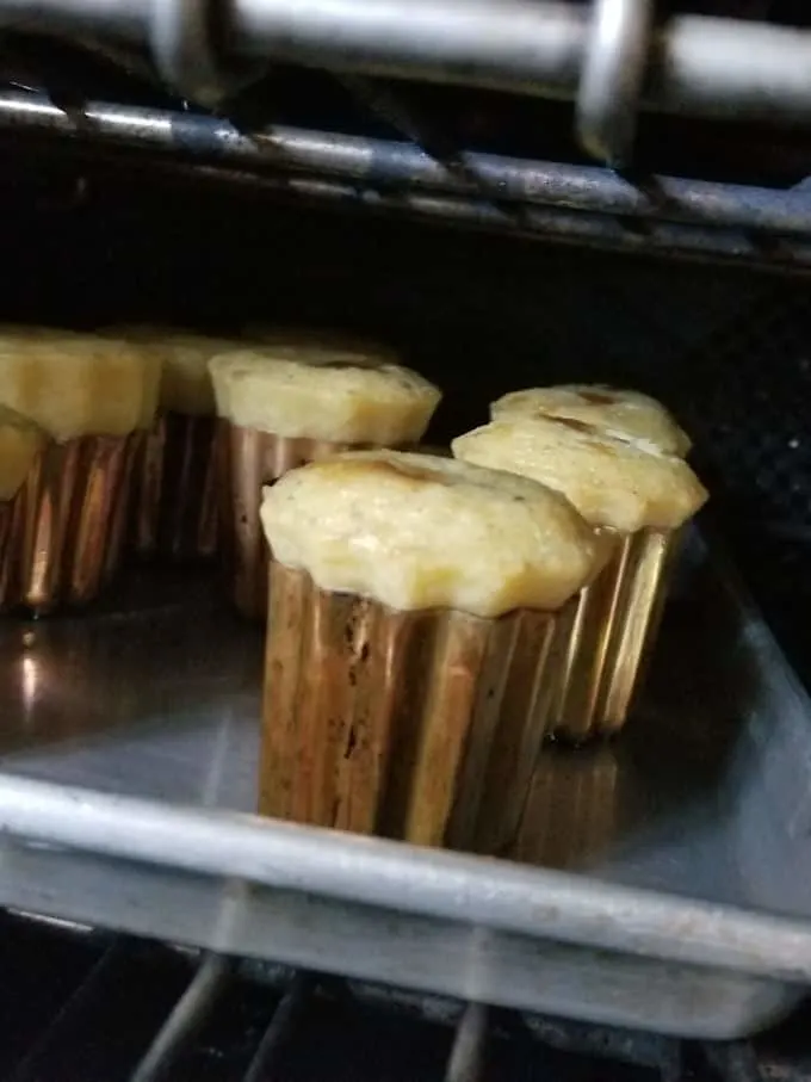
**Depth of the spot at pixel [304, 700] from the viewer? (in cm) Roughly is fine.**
roughly 36 centimeters

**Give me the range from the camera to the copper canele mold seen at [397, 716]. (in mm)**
roughly 349 millimeters

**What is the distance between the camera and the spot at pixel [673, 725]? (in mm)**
roughly 428 millimeters

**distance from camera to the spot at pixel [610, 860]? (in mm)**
roughly 369 millimeters

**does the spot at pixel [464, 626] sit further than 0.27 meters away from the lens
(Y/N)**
Y

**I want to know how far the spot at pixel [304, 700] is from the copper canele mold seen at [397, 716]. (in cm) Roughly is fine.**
roughly 2 centimeters

